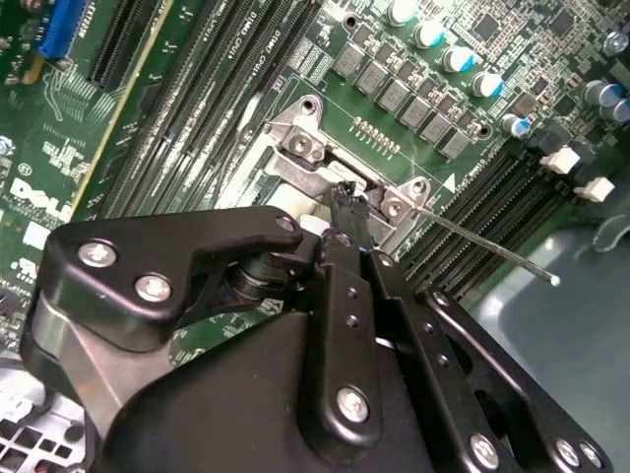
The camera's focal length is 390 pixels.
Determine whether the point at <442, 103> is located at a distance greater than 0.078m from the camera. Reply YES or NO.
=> YES
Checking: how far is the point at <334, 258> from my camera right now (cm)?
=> About 11.1cm
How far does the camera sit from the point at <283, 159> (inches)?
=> About 5.9in
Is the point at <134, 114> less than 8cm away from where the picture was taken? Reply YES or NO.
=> NO
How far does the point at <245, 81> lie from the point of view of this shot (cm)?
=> About 14.4cm
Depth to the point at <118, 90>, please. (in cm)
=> About 14.6cm
